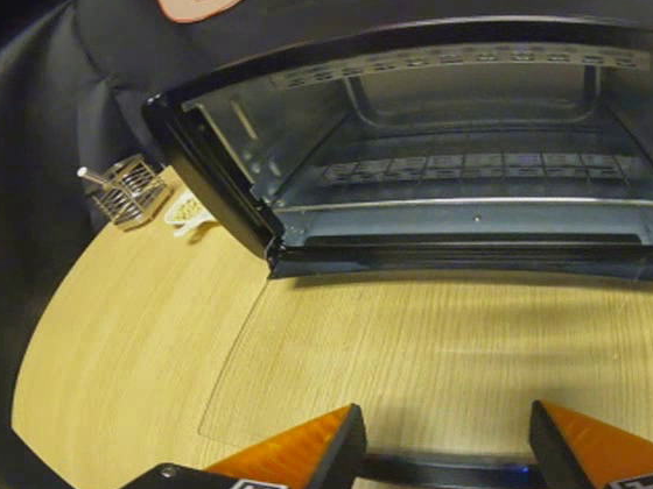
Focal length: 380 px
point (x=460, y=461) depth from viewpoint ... 0.159 meters
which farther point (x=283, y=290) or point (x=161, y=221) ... point (x=161, y=221)
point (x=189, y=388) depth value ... 0.283 meters
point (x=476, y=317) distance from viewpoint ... 0.223 meters
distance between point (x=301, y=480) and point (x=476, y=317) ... 0.173 meters
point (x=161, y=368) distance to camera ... 0.315 meters
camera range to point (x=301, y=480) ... 0.089 meters
